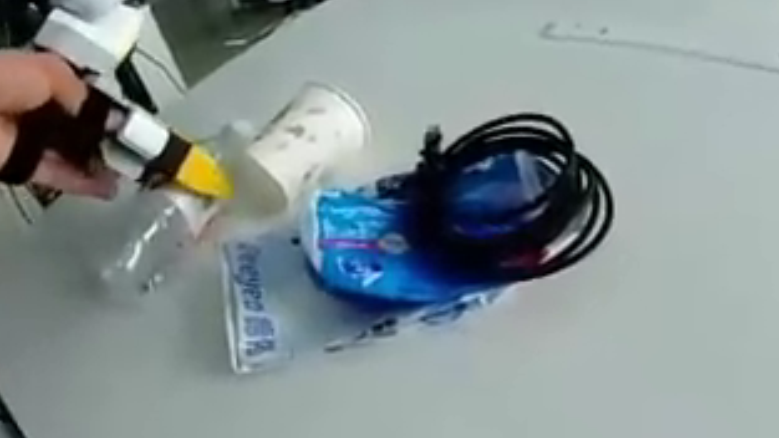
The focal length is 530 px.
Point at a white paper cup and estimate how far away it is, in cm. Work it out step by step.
Pixel: (322, 125)
Endpoints: (269, 123), (322, 176)
Apparent size = sqrt((322 - 269)^2 + (176 - 123)^2) = 75 px
Actual size: about 5.3 cm
Distance = focal length * actual size / apparent size = 530 * 5.3 / 75 = 37.5 cm
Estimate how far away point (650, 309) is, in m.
0.232
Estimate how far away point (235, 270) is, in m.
0.301
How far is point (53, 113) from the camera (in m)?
0.278
